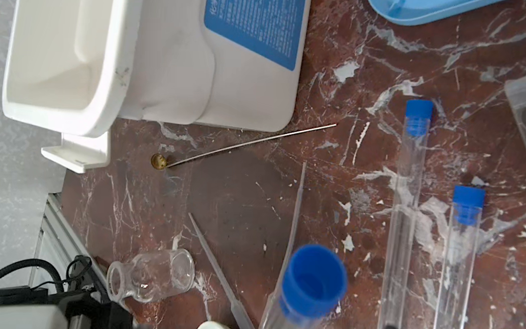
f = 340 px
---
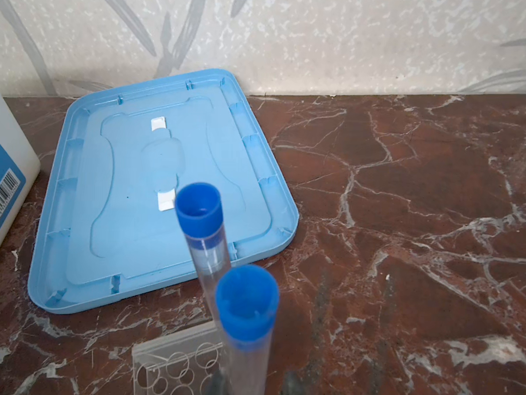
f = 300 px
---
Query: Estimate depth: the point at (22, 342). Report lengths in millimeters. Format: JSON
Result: {"answer_mm": 229}
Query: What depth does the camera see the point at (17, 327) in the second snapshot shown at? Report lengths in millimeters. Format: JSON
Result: {"answer_mm": 237}
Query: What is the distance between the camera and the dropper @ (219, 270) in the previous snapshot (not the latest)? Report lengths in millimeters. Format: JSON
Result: {"answer_mm": 345}
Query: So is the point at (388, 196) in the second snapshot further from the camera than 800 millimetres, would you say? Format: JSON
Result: {"answer": false}
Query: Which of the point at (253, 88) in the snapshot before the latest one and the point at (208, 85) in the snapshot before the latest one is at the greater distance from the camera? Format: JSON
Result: {"answer": "point at (253, 88) in the snapshot before the latest one"}
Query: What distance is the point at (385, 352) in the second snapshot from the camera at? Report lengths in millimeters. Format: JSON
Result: {"answer_mm": 219}
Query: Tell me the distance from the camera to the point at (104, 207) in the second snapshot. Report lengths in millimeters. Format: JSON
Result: {"answer_mm": 314}
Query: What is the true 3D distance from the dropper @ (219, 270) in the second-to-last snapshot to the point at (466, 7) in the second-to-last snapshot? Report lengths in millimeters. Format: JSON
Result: {"answer_mm": 289}
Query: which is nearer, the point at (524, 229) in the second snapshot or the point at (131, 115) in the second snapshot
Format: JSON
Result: {"answer": "point at (524, 229) in the second snapshot"}
